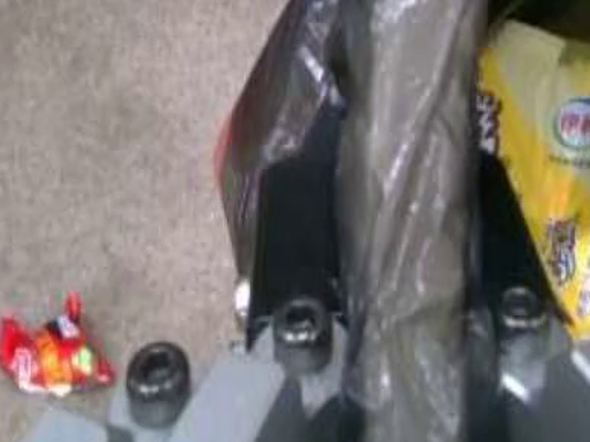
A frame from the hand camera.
[request] I need to know which of the point at column 23, row 346 and the point at column 189, row 72 is farther from the camera.
[reply] The point at column 189, row 72.
[request] Looking at this photo, what's the depth of the point at column 147, row 137? A rough figure will do.
[reply] 0.57 meters.
[request] Would the point at column 86, row 67 be farther from the viewpoint than the point at column 49, row 269? Yes or no?
[reply] Yes.
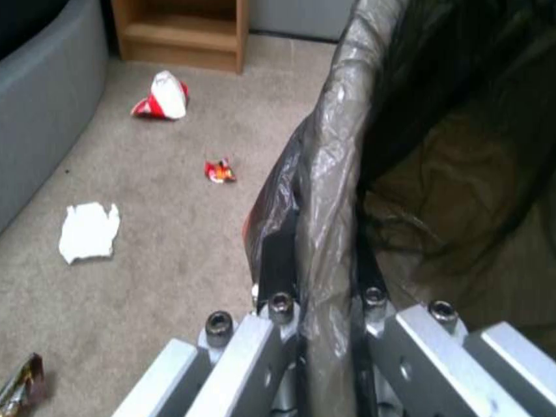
[request] I need to know which of the point at column 120, row 149 and the point at column 199, row 272 is farther from the camera.
[reply] The point at column 120, row 149.
[request] Looking at this photo, what's the depth of the point at column 98, row 154? A rough figure will do.
[reply] 0.73 meters.
[request] Would the point at column 49, row 409 be farther from the viewpoint than the point at column 230, row 82? Yes or no?
[reply] No.
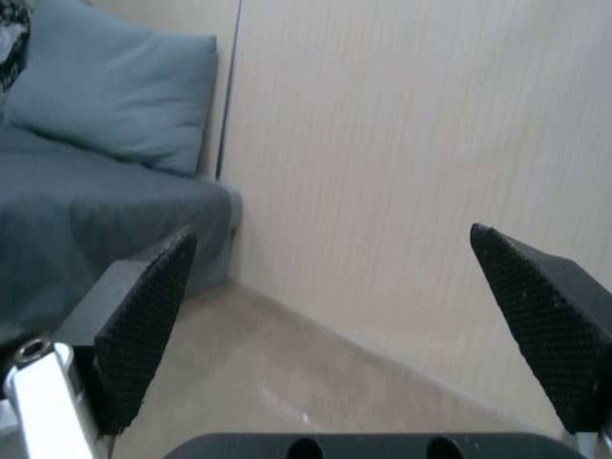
[request] I need to know which of the point at column 535, row 146 and the point at column 344, row 332 is farther from the camera.
[reply] The point at column 344, row 332.
[request] Looking at this photo, what's the depth of the point at column 88, row 248? A rough figure will do.
[reply] 0.64 meters.
[request] Would the point at column 204, row 140 be farther from the viewpoint than the point at column 292, row 382? Yes or no?
[reply] Yes.
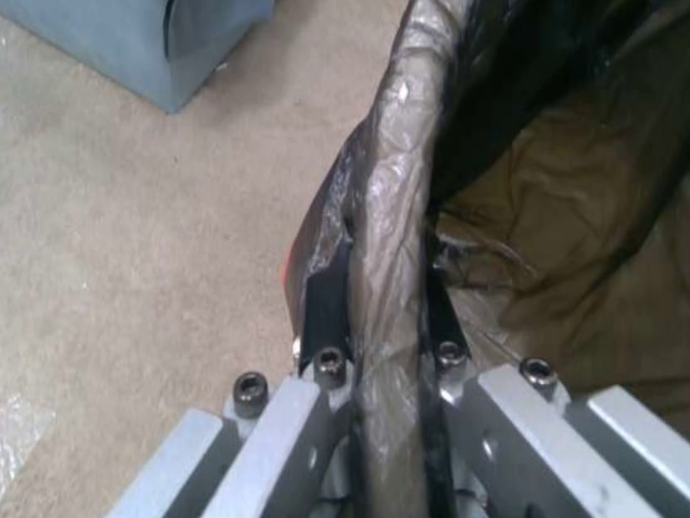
[request] I need to know which of the point at column 161, row 72 and the point at column 568, row 2 is farther from the camera.
[reply] The point at column 161, row 72.
[request] Looking at this photo, what's the depth of the point at column 99, row 455? A rough figure will do.
[reply] 0.39 meters.
[request] Would the point at column 59, row 493 be farther from the viewpoint than the point at column 200, row 251? Yes or no?
[reply] No.
